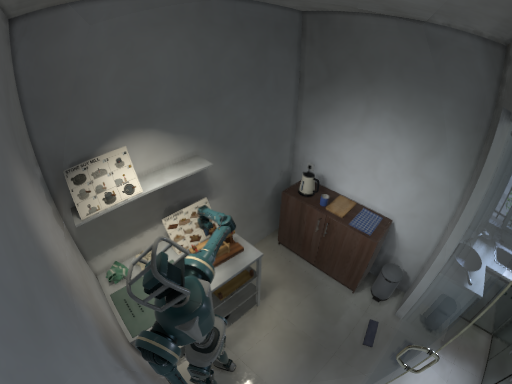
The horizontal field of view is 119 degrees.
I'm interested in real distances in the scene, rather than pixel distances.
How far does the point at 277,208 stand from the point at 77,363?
275.3 cm

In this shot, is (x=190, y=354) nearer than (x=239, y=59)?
Yes

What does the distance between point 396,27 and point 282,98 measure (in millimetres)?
1255

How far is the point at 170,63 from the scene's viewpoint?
53.26 inches

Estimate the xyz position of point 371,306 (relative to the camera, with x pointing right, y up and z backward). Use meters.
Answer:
(1.211, -1.200, -2.195)

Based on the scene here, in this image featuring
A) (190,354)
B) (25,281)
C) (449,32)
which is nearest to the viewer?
(25,281)

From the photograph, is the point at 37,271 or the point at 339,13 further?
the point at 339,13

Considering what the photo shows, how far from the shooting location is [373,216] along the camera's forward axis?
85.97 inches

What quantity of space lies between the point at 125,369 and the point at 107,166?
1081mm

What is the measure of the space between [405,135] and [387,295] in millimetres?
1618

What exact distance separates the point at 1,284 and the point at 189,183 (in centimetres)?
167.8

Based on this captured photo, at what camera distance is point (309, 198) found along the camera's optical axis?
2.44 metres

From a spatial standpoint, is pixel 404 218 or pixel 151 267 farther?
pixel 404 218

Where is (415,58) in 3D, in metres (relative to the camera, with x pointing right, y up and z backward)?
(1.227, 1.027, -1.421)

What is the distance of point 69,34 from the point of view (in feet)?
2.73

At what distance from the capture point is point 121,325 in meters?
1.24

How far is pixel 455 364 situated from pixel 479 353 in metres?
0.40

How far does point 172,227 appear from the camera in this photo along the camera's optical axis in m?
1.77

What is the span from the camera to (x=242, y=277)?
193.0 cm

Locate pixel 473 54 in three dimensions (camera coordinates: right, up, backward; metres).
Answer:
(1.548, 0.978, -1.063)

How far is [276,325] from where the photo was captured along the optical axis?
2086mm

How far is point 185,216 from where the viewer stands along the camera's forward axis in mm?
1847

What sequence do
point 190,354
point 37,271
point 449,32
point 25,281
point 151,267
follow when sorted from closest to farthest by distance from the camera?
1. point 25,281
2. point 37,271
3. point 151,267
4. point 190,354
5. point 449,32
